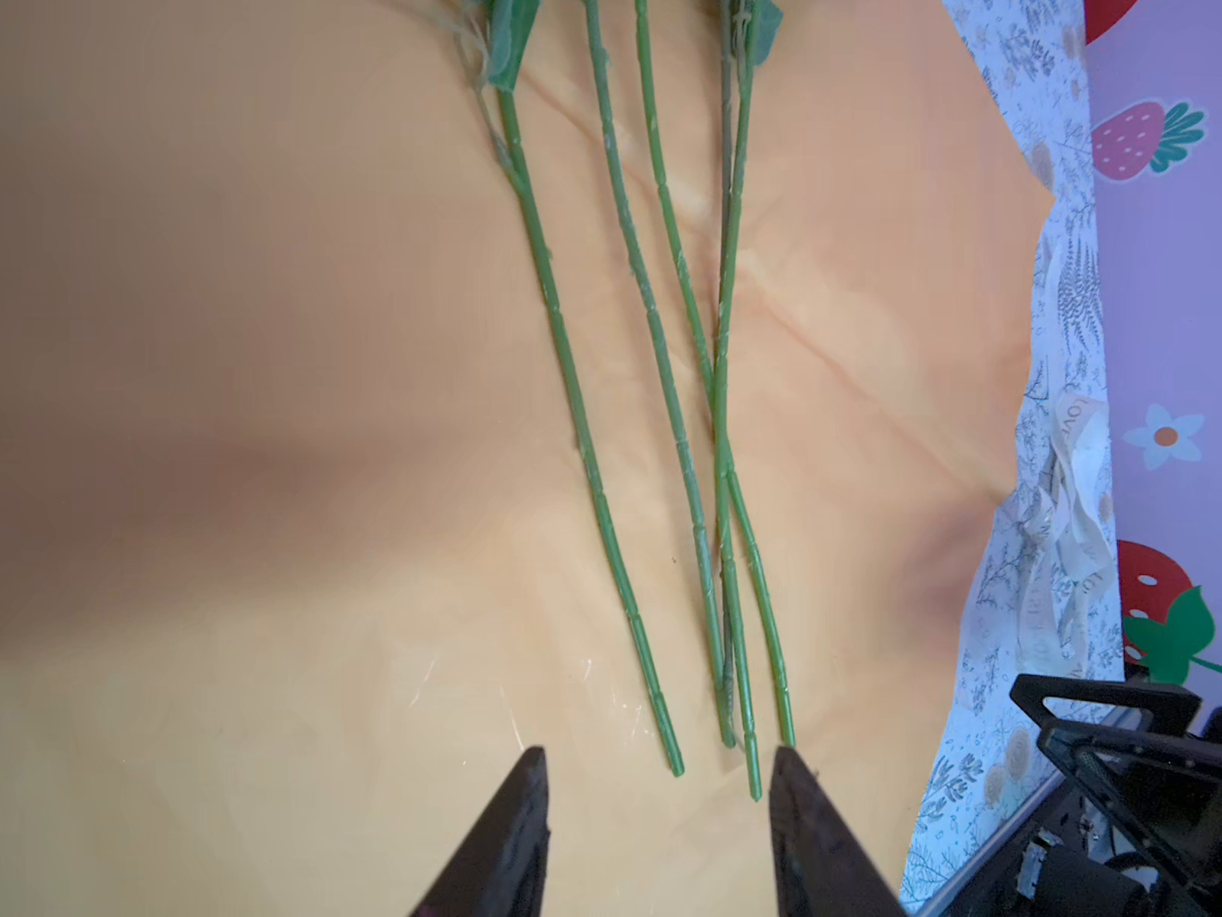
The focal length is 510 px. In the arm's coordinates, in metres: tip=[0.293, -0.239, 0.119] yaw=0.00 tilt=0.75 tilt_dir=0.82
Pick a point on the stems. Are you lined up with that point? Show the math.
Stems: at (655, 324)
Where the gripper would land if lowered straight down: (494, 647)
Offset right in the picture ≈ 0.059 m
Offset up in the picture ≈ 0.117 m
Picture right, in the arm's axes = (cos(yaw), sin(yaw)) = (cos(0.00), sin(0.00)) = (1.000, 0.000)
Picture up, in the arm's axes = (-sin(yaw), cos(yaw)) = (0.000, 1.000)
Move = offset right × picture right + offset up × picture up = 0.059 × (1.000, 0.000) + 0.117 × (0.000, 1.000) = (0.059, 0.117) m
Goal = tip + move = (0.293, -0.239) + (0.059, 0.117) = (0.352, -0.122) m
Length of the move = √(0.059² + 0.117²) = 0.131 m
Lined up (within 0.02 m)? 0.131 ≥ 0.02, so no
